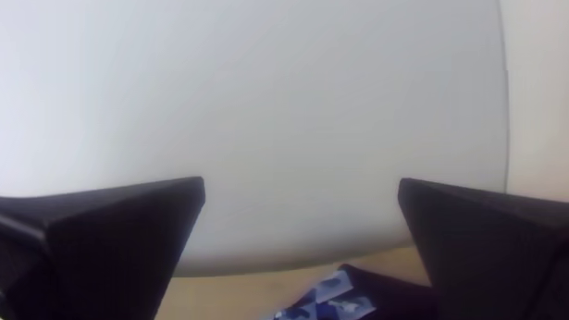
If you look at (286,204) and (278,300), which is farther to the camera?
(286,204)

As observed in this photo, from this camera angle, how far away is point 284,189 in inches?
27.06

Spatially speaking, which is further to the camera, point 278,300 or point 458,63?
point 458,63

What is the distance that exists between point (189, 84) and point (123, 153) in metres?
0.237

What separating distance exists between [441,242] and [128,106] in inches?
27.08

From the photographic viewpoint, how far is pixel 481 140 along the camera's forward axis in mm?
645

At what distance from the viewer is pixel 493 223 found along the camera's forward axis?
0.057 metres

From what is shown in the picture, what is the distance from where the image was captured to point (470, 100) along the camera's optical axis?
61.3 centimetres

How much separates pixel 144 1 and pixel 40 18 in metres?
0.329

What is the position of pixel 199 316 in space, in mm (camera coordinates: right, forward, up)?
(-134, 447, -252)

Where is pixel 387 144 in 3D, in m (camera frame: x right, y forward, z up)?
(0.217, 0.650, 0.029)

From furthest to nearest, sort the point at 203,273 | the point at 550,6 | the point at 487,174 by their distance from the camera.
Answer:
the point at 203,273, the point at 487,174, the point at 550,6

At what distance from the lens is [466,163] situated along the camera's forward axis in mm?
665

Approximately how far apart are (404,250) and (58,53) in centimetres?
85.9

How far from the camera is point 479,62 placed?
583 mm

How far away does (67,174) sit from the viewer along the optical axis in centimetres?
69.9

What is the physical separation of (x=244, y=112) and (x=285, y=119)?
8.3cm

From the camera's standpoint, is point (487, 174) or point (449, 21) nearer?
point (449, 21)

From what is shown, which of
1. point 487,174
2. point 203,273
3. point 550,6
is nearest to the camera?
point 550,6

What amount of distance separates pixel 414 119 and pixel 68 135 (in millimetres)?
817

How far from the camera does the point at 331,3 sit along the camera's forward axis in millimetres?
552

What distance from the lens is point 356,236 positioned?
0.729 meters

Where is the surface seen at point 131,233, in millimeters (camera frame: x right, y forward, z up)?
(-37, 70, -19)
